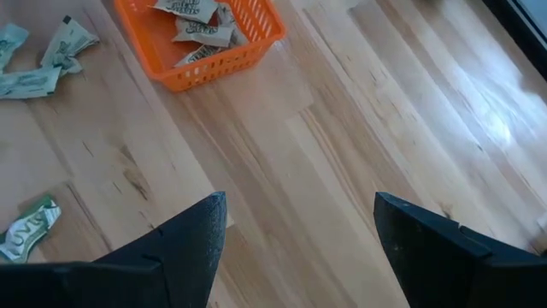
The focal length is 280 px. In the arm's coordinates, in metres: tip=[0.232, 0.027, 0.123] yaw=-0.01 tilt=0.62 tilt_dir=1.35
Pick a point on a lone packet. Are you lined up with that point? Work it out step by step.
Lone packet: pixel (31, 227)
Going straight down, the gripper lands at: (265, 213)
Error right in the image: about -0.176 m
Error up in the image: about -0.012 m
Image right, in the arm's axes = (cos(yaw), sin(yaw)) = (cos(-0.01), sin(-0.01)) = (1.000, -0.010)
Image up, in the arm's axes = (-sin(yaw), cos(yaw)) = (0.010, 1.000)
Move = error right * image right + error up * image up = -0.176 * (1.000, -0.010) + (-0.012) * (0.010, 1.000) = (-0.176, -0.010) m
Goal = tip + move = (0.232, 0.027) + (-0.176, -0.010) = (0.056, 0.017) m
Length of the move = sqrt((-0.176)^2 + (-0.010)^2) = 0.176 m
Lined up (within 0.02 m)? 0.176 >= 0.02, so no
